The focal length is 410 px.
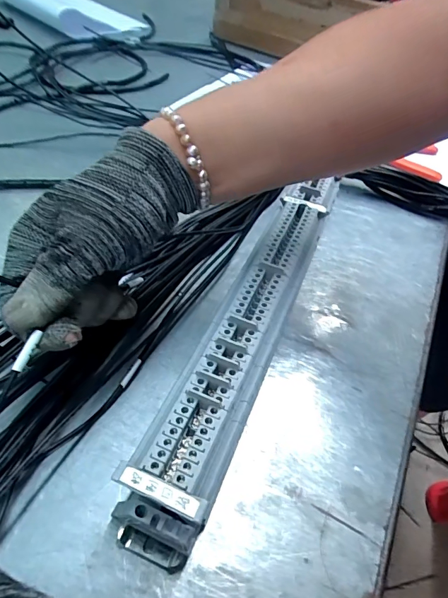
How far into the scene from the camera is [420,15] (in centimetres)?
22.8

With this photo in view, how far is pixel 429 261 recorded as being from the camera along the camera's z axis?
397mm

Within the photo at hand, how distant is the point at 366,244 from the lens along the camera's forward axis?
41.1 centimetres

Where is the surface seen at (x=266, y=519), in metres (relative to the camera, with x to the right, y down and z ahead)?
(0.023, 0.121, 0.223)

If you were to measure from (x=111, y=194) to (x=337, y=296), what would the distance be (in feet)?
0.719

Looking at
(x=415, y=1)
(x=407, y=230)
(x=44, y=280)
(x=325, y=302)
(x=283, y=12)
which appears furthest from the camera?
(x=283, y=12)

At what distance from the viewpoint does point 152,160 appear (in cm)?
20.9

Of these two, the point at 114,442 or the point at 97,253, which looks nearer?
the point at 97,253

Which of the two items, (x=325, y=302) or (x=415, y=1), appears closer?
(x=415, y=1)

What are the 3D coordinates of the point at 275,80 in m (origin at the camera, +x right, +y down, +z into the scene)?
(0.029, -0.123, 0.229)

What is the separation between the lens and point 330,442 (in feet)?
0.839

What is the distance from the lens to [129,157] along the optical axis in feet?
0.674

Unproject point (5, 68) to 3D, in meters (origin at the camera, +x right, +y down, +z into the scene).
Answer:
(-0.404, -0.426, 0.751)

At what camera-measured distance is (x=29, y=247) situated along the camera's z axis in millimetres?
201

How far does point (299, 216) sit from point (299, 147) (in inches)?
4.75

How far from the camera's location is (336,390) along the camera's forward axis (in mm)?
282

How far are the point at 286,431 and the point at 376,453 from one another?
0.186 ft

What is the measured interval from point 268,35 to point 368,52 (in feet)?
2.315

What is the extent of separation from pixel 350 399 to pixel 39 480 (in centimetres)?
19.9

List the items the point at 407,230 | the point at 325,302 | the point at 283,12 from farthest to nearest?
the point at 283,12 → the point at 407,230 → the point at 325,302

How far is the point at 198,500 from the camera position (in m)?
0.179

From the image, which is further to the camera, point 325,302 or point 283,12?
point 283,12

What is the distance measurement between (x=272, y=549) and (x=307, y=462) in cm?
5.2
